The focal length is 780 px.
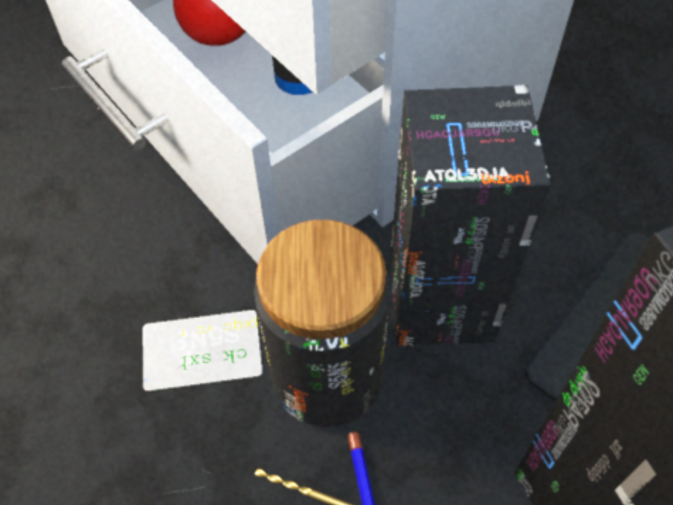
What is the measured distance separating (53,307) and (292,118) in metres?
0.258

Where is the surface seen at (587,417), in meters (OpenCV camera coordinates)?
(0.124, 0.081, 0.390)

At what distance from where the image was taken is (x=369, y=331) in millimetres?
439

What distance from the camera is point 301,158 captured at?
1.673 ft

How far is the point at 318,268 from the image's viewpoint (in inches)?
17.28

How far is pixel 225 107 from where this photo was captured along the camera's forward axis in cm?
48.1

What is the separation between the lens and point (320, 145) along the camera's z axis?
51.5cm

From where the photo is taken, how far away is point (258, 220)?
53.6 centimetres

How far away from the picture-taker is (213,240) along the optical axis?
0.627 metres

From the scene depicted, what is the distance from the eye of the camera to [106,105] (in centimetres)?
58.3

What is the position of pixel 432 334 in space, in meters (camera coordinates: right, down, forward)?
(0.069, 0.058, 0.560)

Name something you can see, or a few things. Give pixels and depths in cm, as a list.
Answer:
- box (464,210): 43.3 cm
- card (200,351): 57.3 cm

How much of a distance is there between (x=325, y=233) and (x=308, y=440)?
6.49 inches
